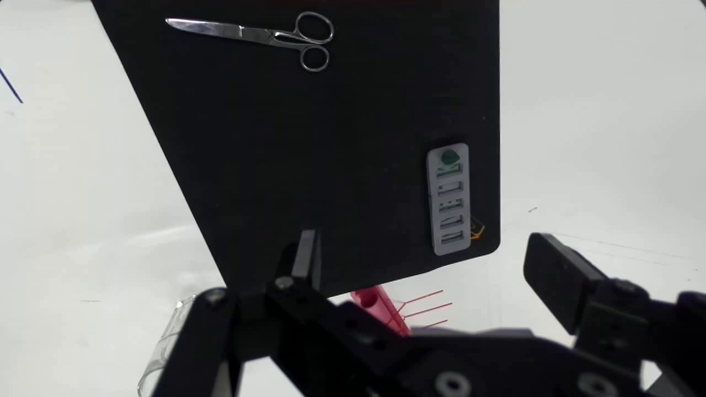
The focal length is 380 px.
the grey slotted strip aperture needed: 0.05 metres
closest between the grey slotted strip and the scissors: the scissors
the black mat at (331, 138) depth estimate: 0.42 metres
